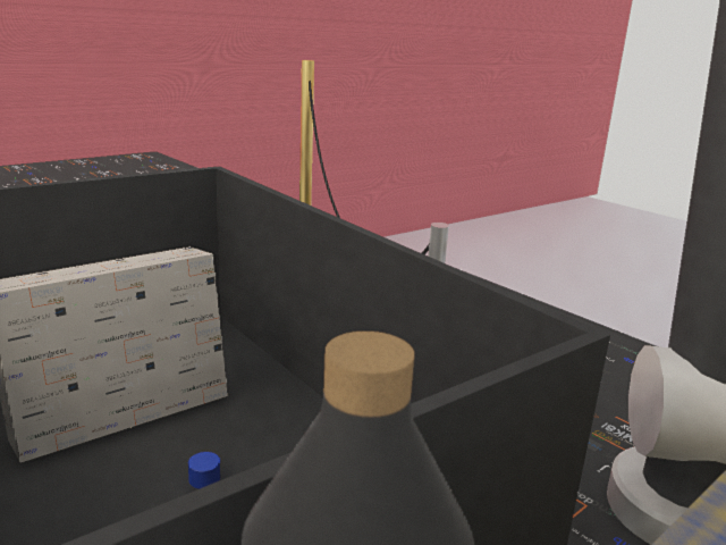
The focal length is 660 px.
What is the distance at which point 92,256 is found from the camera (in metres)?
0.812

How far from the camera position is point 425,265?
22.75 inches

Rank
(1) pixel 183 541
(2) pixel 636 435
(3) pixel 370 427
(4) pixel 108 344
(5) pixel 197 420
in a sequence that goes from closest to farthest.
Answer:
(3) pixel 370 427 < (1) pixel 183 541 < (2) pixel 636 435 < (4) pixel 108 344 < (5) pixel 197 420

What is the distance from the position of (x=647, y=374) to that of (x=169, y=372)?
469 mm

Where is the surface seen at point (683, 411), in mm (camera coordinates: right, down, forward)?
(258, 112, 527)

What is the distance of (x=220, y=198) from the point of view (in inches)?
34.73

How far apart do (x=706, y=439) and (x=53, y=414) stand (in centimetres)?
58.0

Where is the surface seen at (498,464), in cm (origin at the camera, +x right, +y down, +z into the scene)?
(8.6, 12.2, 41.7)

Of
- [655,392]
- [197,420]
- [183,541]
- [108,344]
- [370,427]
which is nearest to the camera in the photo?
[370,427]

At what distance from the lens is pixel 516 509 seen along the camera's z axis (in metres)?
0.451

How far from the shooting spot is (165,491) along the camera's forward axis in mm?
602

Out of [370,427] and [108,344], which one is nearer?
[370,427]

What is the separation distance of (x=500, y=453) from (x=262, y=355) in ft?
1.594

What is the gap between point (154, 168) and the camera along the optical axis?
1.824 metres

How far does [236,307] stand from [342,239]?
29.0 cm

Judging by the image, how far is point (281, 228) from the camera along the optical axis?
2.516 feet

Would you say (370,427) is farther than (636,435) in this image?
No

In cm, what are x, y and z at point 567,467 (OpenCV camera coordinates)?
(14.9, 14.2, 47.9)

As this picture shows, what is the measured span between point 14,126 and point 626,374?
2.506 meters

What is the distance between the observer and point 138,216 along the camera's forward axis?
83.2 cm

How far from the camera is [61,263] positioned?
2.598 ft

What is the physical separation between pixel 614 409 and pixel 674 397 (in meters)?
0.258
